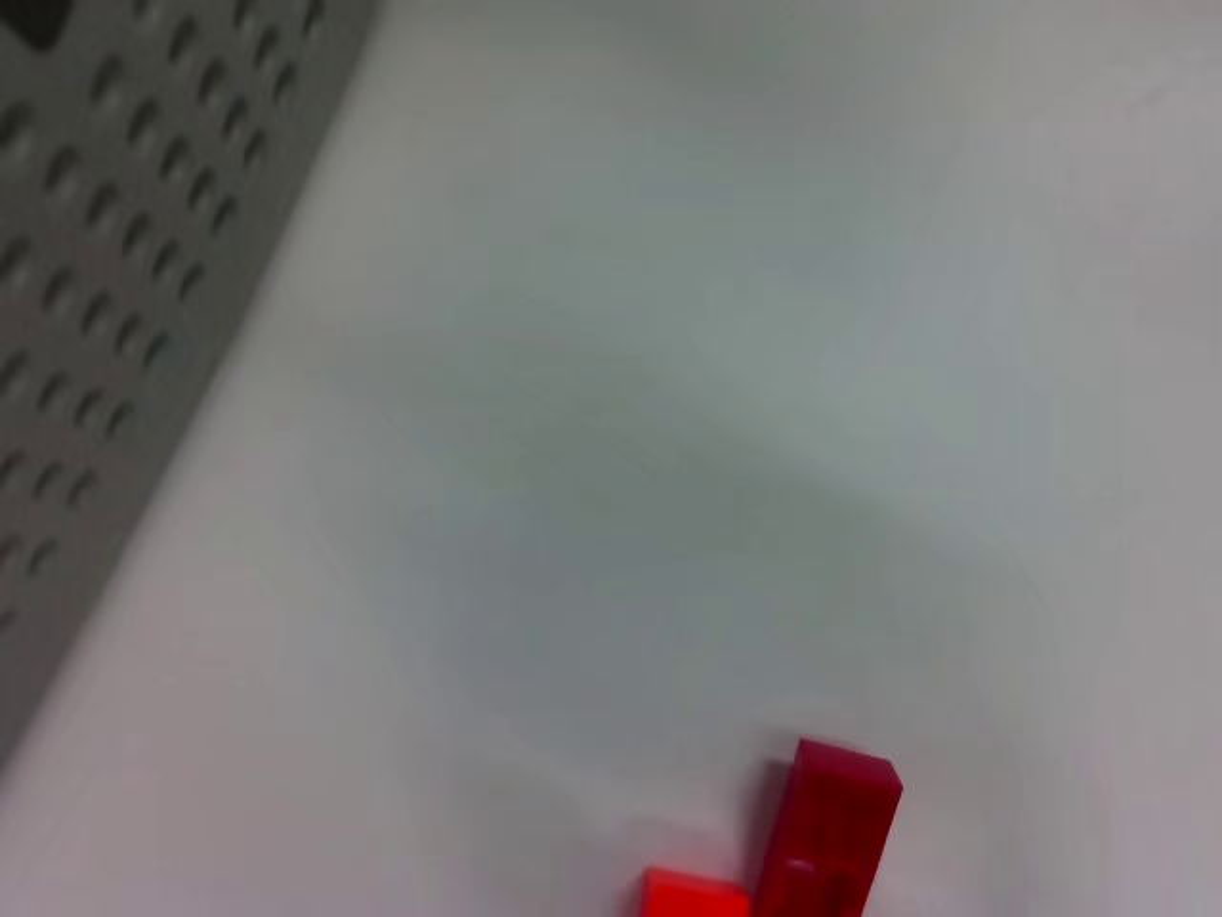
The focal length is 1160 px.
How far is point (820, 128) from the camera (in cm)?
20.3
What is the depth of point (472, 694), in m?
0.190
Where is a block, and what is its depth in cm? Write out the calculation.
Location: (825, 833)
Edges: (774, 824), (881, 856)
Apparent span = √((881 − 774)² + (856 − 824)²) = 112 px
True span ≈ 1.7 cm
Depth = focal length × true span ÷ apparent span = 1160 × 1.7 ÷ 112 = 17.6 cm
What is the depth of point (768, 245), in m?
0.200
